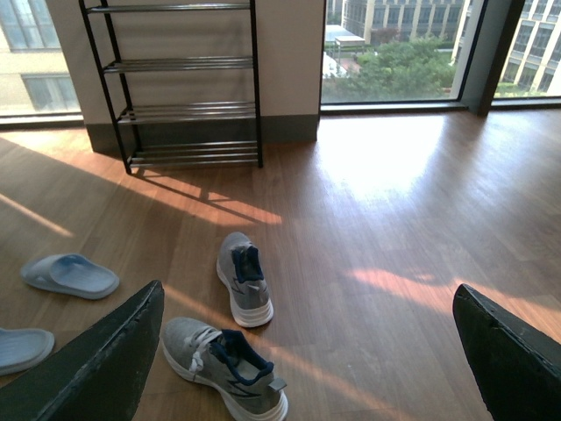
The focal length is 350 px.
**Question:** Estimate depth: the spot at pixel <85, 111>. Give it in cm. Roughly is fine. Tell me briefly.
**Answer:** Roughly 135 centimeters.

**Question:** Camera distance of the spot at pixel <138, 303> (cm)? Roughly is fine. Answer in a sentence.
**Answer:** I'd estimate 9 centimeters.

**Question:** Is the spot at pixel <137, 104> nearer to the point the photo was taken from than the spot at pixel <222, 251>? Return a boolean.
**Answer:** False

